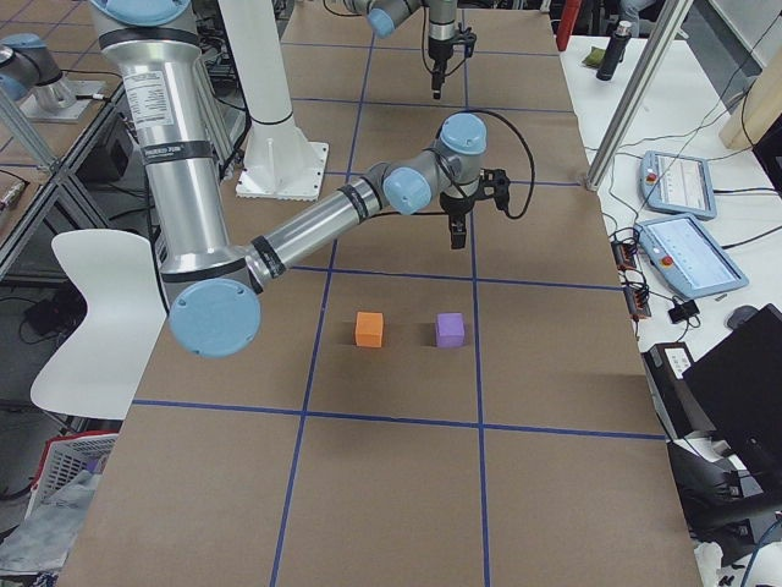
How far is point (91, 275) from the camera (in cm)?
150.9
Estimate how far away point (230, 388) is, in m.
1.054
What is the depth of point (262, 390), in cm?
105.0
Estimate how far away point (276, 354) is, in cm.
110.1
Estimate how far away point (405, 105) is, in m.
1.702
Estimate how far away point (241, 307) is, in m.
0.619
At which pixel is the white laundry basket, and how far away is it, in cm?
(62, 457), 161.5 cm
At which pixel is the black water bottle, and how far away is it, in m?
(611, 58), 1.927 m
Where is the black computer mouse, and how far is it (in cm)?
(738, 314), 126.7 cm
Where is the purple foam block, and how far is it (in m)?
(450, 325), 1.082 m
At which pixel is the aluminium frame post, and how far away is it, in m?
(670, 22), 1.017 m
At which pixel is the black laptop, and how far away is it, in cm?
(738, 385), 87.4 cm
